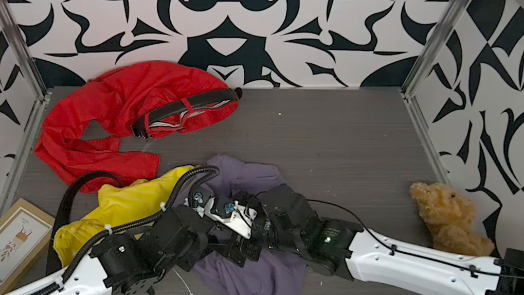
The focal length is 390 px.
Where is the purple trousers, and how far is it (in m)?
(274, 278), 0.791 m
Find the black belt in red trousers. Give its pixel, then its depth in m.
(141, 128), 1.031 m
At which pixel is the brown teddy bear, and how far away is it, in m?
(448, 215), 0.877 m
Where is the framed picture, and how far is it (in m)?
(6, 249), 0.895 m
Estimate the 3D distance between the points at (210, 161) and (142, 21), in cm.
43.7
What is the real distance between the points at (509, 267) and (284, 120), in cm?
75.6
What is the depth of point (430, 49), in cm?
112.7
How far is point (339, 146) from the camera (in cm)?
111.4
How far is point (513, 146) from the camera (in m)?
0.868
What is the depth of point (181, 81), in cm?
110.6
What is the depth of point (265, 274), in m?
0.792
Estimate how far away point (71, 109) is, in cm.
101.9
